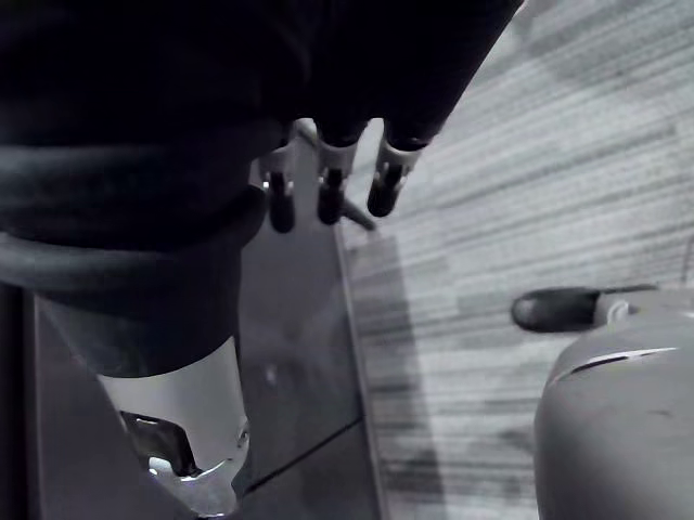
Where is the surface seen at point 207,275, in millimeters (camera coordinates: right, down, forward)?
(-24, 1, 61)

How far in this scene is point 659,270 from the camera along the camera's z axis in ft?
1.473

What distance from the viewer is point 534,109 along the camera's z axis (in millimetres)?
539

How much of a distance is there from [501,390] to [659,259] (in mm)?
289

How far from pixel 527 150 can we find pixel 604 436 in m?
0.555

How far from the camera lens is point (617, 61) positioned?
1.594ft

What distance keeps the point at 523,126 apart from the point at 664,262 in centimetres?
28.9

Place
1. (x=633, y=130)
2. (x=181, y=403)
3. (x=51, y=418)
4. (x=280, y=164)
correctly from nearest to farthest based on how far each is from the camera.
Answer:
(x=181, y=403) → (x=280, y=164) → (x=51, y=418) → (x=633, y=130)

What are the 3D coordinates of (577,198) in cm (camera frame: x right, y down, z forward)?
(36.9, -11.1, 50.3)

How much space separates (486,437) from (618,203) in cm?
41.2

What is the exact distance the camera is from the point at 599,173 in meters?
0.492

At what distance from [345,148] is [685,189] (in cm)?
58.5

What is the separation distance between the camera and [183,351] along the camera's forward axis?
6.7 centimetres

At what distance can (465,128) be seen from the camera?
0.586 meters

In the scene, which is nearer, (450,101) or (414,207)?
(450,101)

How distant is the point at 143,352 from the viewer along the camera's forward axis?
0.062 m

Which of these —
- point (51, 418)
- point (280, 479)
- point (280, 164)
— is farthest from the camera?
point (280, 479)

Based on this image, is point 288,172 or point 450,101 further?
point 288,172

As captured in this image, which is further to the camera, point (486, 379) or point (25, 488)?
point (486, 379)

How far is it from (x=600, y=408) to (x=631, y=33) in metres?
0.649

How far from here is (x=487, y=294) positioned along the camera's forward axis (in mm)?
542

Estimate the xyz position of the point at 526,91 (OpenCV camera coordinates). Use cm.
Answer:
(31.5, -30.0, 54.5)

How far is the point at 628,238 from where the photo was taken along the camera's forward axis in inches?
18.52
